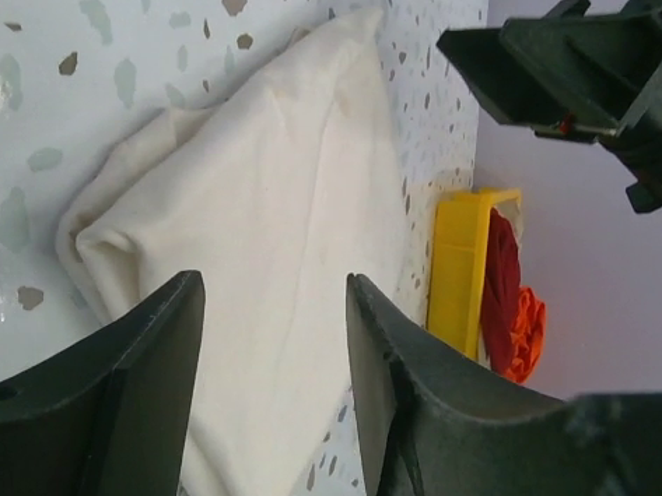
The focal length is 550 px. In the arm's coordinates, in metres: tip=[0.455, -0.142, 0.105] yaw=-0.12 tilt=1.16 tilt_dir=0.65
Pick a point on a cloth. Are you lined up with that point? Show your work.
Cloth: pixel (268, 193)
Spot straight below the gripper: (90, 245)
Offset right in the image: about 0.101 m
Offset up in the image: about 0.005 m
Image right, in the arm's axes = (cos(yaw), sin(yaw)) = (cos(-0.12), sin(-0.12)) = (0.993, -0.120)
Image up, in the arm's axes = (-sin(yaw), cos(yaw)) = (0.120, 0.993)
Move = offset right * image right + offset up * image up = 0.101 * (0.993, -0.120) + 0.005 * (0.120, 0.993) = (0.101, -0.007) m
Goal = tip + move = (0.455, -0.142) + (0.101, -0.007) = (0.556, -0.149) m
Length of the move = sqrt(0.101^2 + (-0.007)^2) = 0.101 m
Lined up (within 0.02 m)? 0.101 >= 0.02, so no
